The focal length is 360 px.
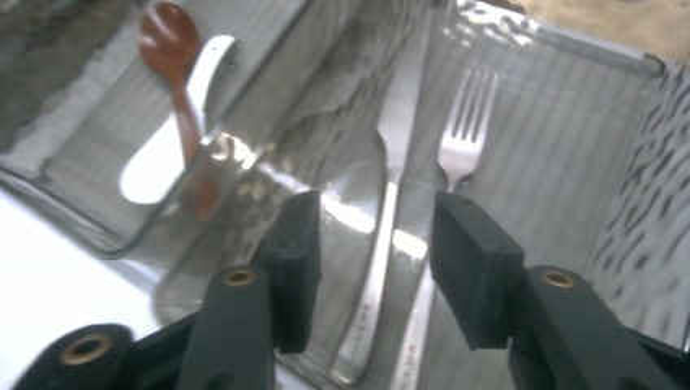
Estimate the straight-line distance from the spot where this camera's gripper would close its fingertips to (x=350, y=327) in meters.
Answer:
0.09

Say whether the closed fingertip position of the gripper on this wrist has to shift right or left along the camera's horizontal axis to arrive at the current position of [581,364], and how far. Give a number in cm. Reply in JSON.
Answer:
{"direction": "right", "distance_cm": 2.3}

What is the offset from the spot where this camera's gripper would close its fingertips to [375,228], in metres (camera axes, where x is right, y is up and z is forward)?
(0.008, -0.012, 0.085)

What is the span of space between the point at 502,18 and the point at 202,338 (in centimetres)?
26.9

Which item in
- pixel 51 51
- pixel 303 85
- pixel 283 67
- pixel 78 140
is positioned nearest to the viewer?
pixel 283 67

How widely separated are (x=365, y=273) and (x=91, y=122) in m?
0.21

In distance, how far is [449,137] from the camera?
21.2 centimetres

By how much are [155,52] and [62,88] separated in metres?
0.08

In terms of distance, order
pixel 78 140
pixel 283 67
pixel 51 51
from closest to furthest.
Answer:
pixel 283 67, pixel 78 140, pixel 51 51

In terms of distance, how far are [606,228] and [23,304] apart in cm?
32.7

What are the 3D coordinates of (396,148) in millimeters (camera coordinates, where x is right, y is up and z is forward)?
(31, 27, 210)

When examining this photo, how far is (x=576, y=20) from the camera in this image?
8.75 inches

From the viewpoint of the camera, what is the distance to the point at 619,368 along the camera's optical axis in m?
0.05

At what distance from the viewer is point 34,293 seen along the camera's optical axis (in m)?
0.21

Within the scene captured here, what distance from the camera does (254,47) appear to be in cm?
25.2

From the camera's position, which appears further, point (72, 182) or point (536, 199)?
point (72, 182)

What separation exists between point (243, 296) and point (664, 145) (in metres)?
0.20

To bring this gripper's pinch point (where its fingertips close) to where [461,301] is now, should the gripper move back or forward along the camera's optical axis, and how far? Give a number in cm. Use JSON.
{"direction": "back", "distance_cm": 3.1}

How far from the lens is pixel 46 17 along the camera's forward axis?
0.817 ft

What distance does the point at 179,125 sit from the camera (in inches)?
8.23

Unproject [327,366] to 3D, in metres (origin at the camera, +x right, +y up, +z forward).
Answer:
(-0.008, -0.085, 0.175)

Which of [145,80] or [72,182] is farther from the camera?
[145,80]

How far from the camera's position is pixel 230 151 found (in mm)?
155

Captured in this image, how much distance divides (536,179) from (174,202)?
0.19m

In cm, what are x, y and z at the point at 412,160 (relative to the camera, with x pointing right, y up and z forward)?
(4.0, 2.1, 21.0)

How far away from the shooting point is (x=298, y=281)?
73 millimetres

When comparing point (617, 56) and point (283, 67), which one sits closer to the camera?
point (283, 67)
